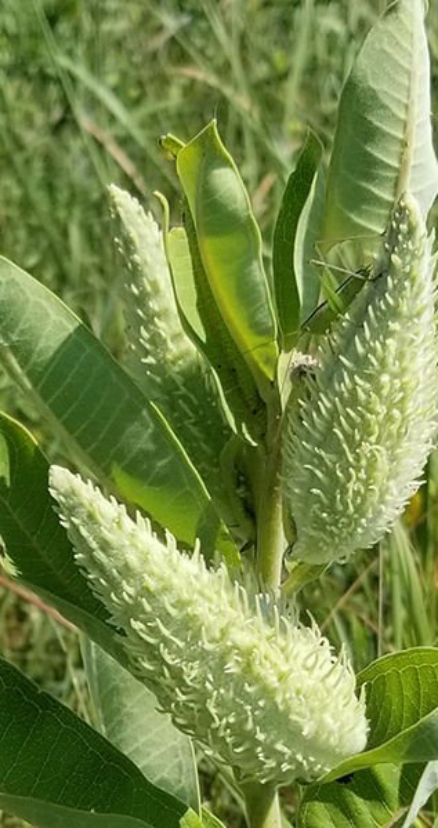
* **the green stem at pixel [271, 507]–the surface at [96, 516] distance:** 0.066 m
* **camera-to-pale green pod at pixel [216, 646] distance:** 0.362 m
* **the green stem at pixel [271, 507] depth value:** 0.410 m
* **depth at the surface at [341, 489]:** 0.376 m
